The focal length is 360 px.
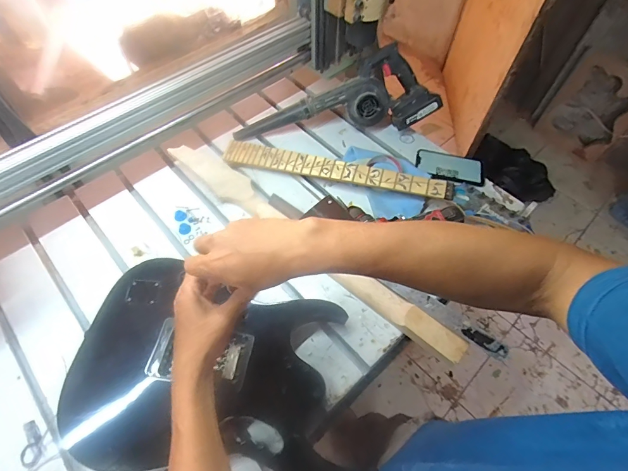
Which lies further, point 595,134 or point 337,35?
point 595,134

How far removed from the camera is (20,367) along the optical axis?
0.591 metres

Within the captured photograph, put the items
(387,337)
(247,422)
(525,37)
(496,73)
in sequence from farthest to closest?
(496,73) → (525,37) → (387,337) → (247,422)

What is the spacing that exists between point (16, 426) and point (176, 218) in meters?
0.414

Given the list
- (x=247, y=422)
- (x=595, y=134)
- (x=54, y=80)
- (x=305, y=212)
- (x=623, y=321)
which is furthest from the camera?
(x=595, y=134)

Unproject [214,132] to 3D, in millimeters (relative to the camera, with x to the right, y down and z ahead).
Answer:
(-239, -248, 869)

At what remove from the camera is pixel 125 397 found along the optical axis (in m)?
0.514

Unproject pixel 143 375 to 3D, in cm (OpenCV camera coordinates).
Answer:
(-25.2, 20.7, 53.1)

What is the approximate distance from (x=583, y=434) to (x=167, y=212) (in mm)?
734

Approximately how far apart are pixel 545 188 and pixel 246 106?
144.3 centimetres

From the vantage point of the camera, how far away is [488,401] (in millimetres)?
1296

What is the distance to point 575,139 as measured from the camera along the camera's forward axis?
1.816 meters

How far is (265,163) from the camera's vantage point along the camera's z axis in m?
0.784

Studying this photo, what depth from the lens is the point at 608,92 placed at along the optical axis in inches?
65.09

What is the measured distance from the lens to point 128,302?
0.569m

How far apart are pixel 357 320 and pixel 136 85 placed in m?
0.791

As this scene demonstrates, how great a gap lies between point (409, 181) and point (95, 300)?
2.109ft

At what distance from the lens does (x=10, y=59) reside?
1010 millimetres

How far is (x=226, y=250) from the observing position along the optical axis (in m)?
0.359

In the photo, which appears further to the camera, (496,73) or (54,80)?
(496,73)

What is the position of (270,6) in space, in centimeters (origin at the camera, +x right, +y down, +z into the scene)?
(-12.8, -66.8, 105.0)

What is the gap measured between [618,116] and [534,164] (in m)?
0.429

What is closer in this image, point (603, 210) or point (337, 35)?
point (337, 35)
